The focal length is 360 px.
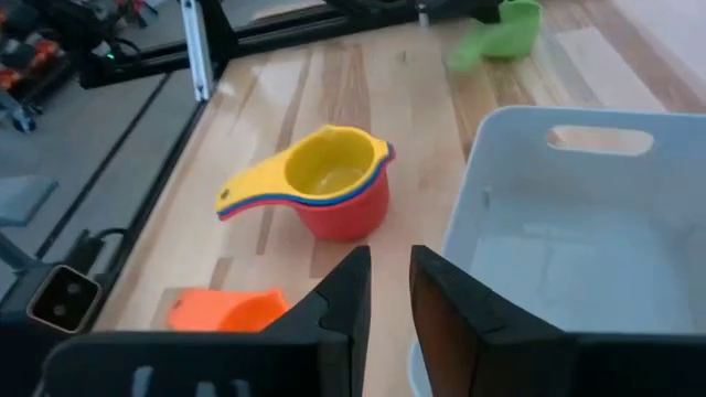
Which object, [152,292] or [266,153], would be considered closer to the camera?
[152,292]

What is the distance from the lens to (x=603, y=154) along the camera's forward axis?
0.800ft

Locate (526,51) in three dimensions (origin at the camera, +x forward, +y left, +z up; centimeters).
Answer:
(40.1, -18.8, 17.1)

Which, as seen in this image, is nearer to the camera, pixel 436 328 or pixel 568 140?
pixel 436 328

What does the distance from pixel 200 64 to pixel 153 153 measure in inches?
6.01

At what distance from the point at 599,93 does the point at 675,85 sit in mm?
63

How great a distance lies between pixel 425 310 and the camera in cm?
8.4

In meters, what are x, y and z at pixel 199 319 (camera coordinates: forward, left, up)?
(0.253, 0.115, -0.084)

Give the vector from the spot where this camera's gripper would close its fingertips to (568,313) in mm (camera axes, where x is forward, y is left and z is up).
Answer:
(111, -119, -51)

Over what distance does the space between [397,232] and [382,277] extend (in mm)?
42

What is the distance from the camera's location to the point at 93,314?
29.6 centimetres

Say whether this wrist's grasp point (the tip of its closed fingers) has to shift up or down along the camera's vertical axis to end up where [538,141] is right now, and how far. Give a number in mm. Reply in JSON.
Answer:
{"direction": "up", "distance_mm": 61}

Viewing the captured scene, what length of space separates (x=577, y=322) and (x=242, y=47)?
22.64 inches

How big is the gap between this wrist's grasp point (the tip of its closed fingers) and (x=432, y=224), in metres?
0.185

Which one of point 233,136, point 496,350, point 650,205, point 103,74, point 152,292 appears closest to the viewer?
point 496,350

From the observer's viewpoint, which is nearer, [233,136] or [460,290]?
[460,290]

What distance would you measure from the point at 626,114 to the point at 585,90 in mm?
153

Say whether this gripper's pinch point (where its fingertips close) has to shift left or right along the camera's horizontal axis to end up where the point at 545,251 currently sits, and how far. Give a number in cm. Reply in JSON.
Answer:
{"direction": "right", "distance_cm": 11.9}

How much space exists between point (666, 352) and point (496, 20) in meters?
0.450

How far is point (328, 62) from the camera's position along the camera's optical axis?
19.68 inches

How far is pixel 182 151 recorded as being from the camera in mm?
437

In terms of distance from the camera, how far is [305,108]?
43.6 centimetres

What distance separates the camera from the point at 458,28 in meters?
0.481

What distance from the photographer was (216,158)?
41.1cm

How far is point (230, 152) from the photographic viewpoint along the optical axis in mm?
413

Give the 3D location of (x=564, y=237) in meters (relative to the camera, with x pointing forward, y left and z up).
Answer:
(0.253, -0.145, -0.025)

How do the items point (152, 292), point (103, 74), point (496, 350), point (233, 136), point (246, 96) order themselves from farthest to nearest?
point (103, 74), point (246, 96), point (233, 136), point (152, 292), point (496, 350)
